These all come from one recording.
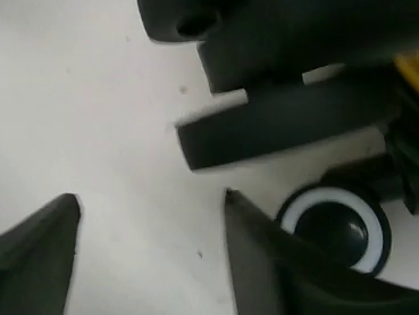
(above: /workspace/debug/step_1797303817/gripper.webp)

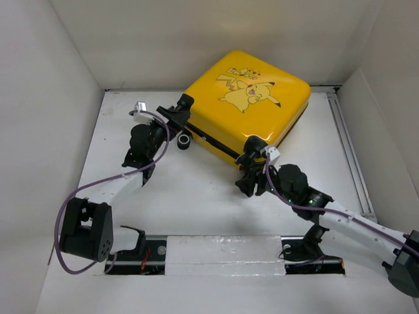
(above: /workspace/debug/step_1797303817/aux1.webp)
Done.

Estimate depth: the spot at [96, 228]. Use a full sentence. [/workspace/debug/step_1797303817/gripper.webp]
The spot at [96, 228] lies at roughly 12.3 inches from the camera.
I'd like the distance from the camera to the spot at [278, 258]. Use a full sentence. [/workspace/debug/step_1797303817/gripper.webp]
The spot at [278, 258] is at a depth of 3.6 inches.
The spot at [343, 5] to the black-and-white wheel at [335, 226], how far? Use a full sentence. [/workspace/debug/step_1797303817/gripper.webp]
The spot at [343, 5] and the black-and-white wheel at [335, 226] are 6.5 inches apart.
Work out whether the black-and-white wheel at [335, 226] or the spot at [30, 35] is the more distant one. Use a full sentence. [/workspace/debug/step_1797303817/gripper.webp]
Given the black-and-white wheel at [335, 226] and the spot at [30, 35], the farther one from the lens is the spot at [30, 35].
